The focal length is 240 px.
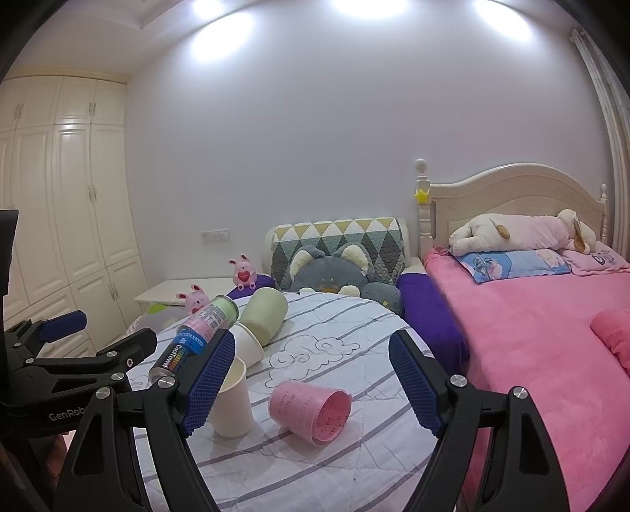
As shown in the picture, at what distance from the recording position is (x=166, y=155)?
54.75 inches

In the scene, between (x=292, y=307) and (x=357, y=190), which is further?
(x=357, y=190)

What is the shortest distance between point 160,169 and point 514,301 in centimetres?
216.1

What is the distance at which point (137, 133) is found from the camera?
4.532 ft

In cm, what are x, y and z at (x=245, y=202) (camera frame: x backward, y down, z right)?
(-137.8, -40.1, -38.9)

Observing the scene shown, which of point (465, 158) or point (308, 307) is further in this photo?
point (465, 158)

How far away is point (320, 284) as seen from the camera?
1022 mm

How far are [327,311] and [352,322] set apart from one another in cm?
7.2

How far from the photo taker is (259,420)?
9.77 inches

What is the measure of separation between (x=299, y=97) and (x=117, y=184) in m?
1.624

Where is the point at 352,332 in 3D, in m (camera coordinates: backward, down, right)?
(-0.413, 0.109, 0.072)

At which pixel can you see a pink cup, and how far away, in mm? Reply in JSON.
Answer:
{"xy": [311, 412], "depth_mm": 199}

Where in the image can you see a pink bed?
[543, 335]

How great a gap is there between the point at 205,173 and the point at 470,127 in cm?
160.3

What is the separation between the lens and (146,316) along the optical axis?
1.190 m

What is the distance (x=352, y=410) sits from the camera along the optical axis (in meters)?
0.248

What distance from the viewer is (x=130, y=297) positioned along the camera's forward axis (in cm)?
165.6

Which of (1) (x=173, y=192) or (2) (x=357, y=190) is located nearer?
(2) (x=357, y=190)

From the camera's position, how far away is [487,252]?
877 millimetres
